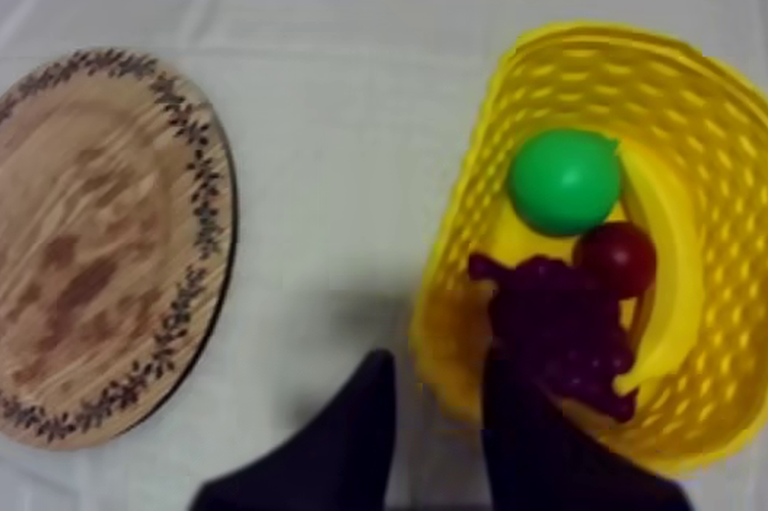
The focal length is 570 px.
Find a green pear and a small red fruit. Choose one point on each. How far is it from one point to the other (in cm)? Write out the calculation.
Green pear: at (564, 179), depth: about 29.6 cm
Small red fruit: at (615, 255), depth: about 30.1 cm
Difference in the image plane: about 5.0 cm
Depth difference = 30.1 - 29.6 = 0.5 cm
Total distance = sqrt(difference in the image plane^2 + depth difference^2) = sqrt(5.0^2 + 0.5^2) = 5.0 cm
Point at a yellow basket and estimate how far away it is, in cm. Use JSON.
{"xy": [751, 182], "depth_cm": 30.5}
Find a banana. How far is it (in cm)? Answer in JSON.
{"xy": [669, 277], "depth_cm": 31.4}
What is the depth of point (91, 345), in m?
0.318
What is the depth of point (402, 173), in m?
0.358
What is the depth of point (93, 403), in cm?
30.4
